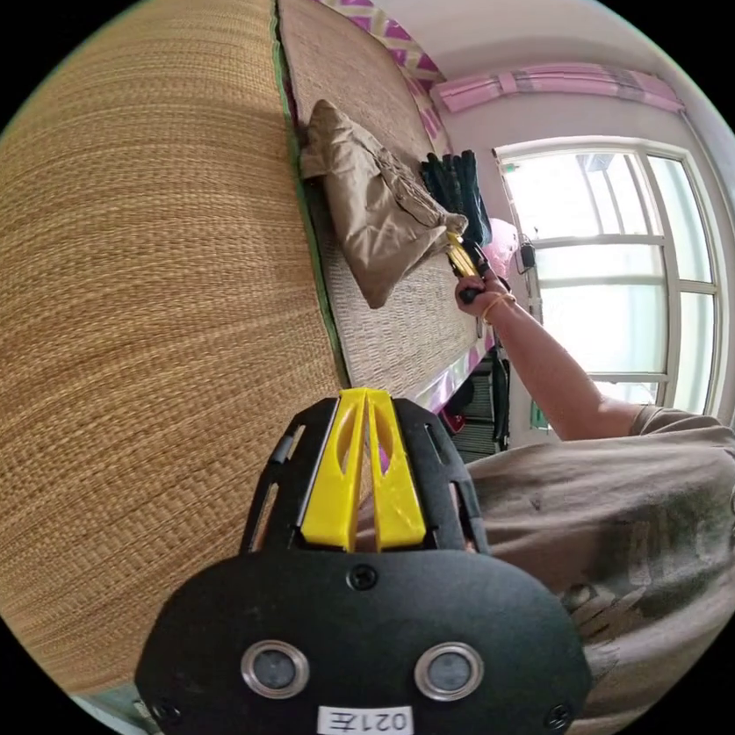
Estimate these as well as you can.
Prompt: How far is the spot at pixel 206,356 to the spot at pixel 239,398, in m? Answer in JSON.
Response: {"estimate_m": 0.053}

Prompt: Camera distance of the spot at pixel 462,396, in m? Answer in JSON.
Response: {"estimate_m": 1.471}

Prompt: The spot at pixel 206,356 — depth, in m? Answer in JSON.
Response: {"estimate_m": 0.206}

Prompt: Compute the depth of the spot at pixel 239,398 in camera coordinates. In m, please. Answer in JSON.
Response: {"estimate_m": 0.232}

